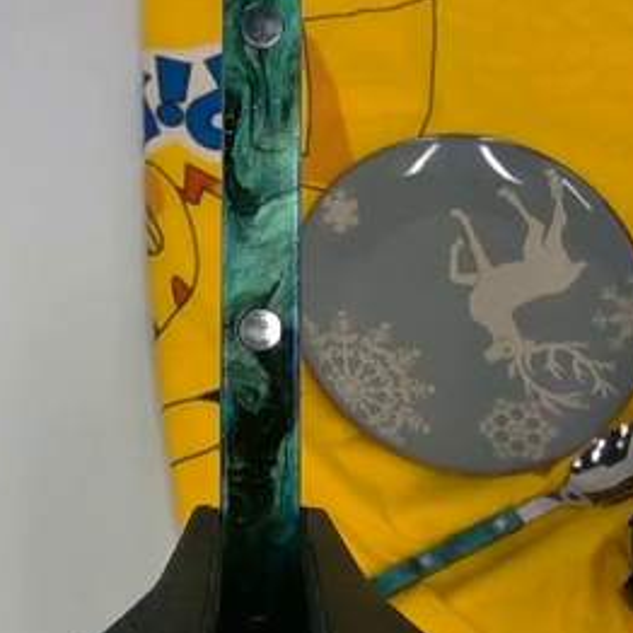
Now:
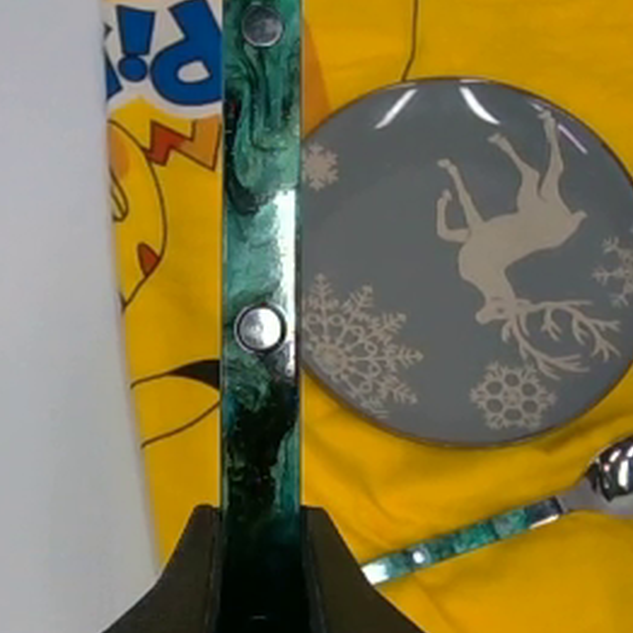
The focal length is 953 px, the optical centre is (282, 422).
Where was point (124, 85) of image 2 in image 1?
[161, 130]
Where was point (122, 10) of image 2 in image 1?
[160, 61]
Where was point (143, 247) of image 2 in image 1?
[177, 280]
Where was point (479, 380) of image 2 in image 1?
[487, 413]
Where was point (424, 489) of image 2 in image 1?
[434, 512]
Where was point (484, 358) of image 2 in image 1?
[492, 393]
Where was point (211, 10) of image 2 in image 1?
hidden
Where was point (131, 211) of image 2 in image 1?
[166, 246]
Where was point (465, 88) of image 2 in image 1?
[482, 145]
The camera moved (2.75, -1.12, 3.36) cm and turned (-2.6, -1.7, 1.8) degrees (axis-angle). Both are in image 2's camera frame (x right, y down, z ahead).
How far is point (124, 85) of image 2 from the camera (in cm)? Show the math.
Same point in image 1: (161, 130)
Lens distortion: small
With the camera's turn undone = (161, 130) rotated by (2.6, 1.7, -1.8) degrees = (178, 87)
Parallax in x = 178 − 124 = 54 px
Pixels from centre = 178 − 282 = -104 px
Depth = (focal length × move right − pixels from centre × move ahead) / parallax = (953 × 2.75 − (-104) × 3.36) / 54 = (2620.75 − (-349.44)) / 54 = 2970.19 / 54 = 55.0 cm
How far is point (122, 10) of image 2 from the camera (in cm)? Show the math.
Same point in image 1: (160, 61)
Lens distortion: small
With the camera's turn undone = (160, 61) rotated by (2.6, 1.7, -1.8) degrees = (175, 16)
Parallax in x = 175 − 122 = 53 px
Pixels from centre = 175 − 282 = -107 px
Depth = (focal length × move right − pixels from centre × move ahead) / parallax = (953 × 2.75 − (-107) × 3.36) / 53 = (2620.75 − (-359.52)) / 53 = 2980.27 / 53 = 56.2 cm
